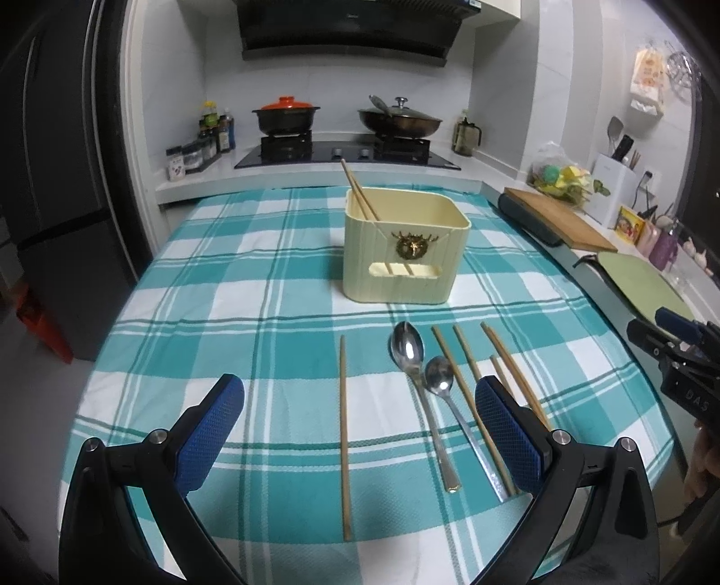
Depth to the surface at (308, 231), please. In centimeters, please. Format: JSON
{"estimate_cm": 53}
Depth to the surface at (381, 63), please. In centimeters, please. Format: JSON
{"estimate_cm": 91}
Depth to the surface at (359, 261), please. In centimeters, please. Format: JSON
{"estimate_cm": 34}
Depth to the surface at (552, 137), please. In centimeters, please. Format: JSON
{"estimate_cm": 74}
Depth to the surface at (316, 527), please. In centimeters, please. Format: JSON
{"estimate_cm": 17}
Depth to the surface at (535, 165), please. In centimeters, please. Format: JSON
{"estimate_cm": 79}
